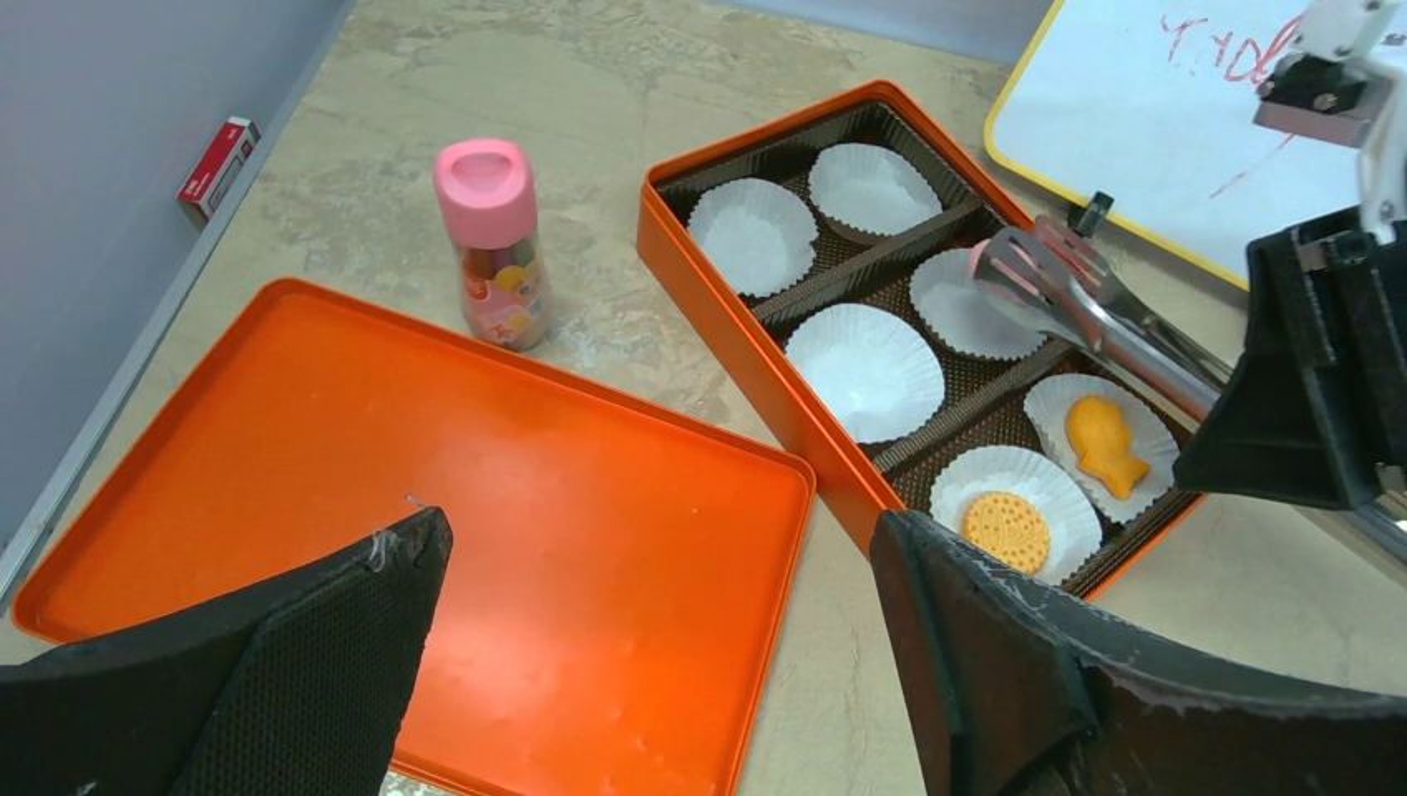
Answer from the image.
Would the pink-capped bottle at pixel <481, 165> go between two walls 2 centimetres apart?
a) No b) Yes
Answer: a
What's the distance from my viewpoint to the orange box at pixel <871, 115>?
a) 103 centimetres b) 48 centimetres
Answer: b
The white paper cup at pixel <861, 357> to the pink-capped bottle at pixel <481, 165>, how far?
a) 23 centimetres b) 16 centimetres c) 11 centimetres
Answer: a
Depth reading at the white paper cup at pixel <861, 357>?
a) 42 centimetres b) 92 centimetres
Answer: a
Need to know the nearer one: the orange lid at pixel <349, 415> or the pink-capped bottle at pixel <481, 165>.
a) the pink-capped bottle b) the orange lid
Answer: a
